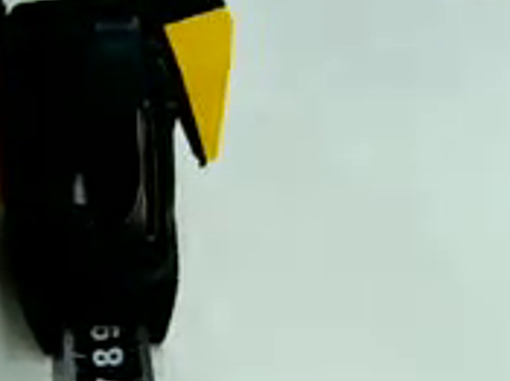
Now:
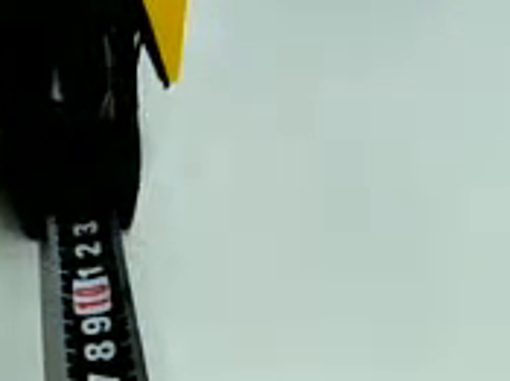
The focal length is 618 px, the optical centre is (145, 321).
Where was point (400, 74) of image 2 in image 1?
[444, 135]
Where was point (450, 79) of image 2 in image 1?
[496, 141]
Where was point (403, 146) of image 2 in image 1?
[452, 228]
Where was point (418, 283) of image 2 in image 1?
out of view
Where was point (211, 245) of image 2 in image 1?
[244, 363]
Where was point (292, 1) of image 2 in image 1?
[324, 46]
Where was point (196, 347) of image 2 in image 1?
out of view
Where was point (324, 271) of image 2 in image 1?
out of view
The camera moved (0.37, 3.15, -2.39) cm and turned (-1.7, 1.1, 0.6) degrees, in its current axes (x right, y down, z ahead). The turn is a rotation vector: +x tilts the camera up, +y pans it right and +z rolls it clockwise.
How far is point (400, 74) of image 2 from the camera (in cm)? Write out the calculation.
Same point in image 1: (444, 135)
Lens distortion: too large to triangulate
Depth by eye ≈ 28.8 cm
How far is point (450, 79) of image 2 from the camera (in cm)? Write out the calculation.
Same point in image 1: (496, 141)
Lens distortion: too large to triangulate
Depth by eye ≈ 28.8 cm
